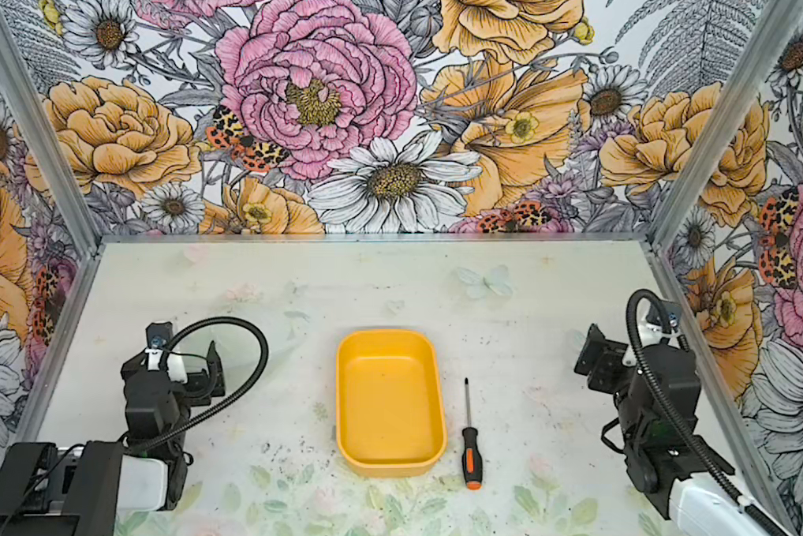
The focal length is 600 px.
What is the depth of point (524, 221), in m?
1.26
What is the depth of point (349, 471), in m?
0.92
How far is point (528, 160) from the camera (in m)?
1.14
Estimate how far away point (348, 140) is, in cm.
110.2
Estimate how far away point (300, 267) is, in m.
1.21
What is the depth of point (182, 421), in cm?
79.9
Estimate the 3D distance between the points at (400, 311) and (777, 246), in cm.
61.8
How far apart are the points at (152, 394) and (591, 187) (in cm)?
91.5
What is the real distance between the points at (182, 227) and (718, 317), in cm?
106.2
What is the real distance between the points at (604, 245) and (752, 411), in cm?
41.4
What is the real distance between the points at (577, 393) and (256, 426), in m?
0.54
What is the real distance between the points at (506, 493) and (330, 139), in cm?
67.2
